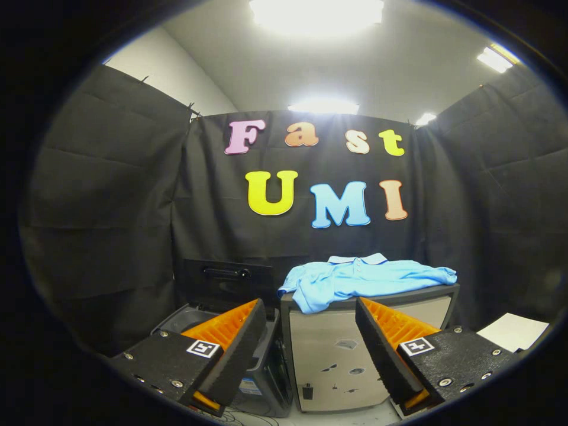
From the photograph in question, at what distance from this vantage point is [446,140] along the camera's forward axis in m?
0.811

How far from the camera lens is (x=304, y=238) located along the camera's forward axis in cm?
110.9

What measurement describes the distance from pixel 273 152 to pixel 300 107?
1905mm

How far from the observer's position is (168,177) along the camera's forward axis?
1061mm

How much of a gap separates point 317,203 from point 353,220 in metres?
0.245

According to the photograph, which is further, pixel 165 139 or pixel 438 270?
pixel 165 139

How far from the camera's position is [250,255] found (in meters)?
1.087

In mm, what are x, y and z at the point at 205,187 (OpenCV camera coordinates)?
(-495, -185, 1139)

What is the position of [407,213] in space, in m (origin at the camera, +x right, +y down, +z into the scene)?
(0.765, -0.005, 1.036)

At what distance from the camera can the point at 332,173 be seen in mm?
1163

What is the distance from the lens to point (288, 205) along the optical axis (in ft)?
3.799

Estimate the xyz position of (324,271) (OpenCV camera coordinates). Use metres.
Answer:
(0.097, 0.167, 0.451)

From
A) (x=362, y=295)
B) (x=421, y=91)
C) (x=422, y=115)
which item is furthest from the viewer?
(x=422, y=115)

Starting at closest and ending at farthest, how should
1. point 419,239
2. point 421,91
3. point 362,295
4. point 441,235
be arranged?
point 362,295
point 441,235
point 419,239
point 421,91

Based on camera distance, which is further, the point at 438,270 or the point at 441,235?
the point at 441,235

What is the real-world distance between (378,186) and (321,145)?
490 millimetres

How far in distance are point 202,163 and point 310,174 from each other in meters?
0.718

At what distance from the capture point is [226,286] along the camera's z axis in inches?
24.01

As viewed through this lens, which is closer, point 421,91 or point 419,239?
point 419,239

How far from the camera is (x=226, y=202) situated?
1.147 m

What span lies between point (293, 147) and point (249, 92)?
197.0cm

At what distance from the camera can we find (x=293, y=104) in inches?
101.56

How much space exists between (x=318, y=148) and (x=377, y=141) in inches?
17.71
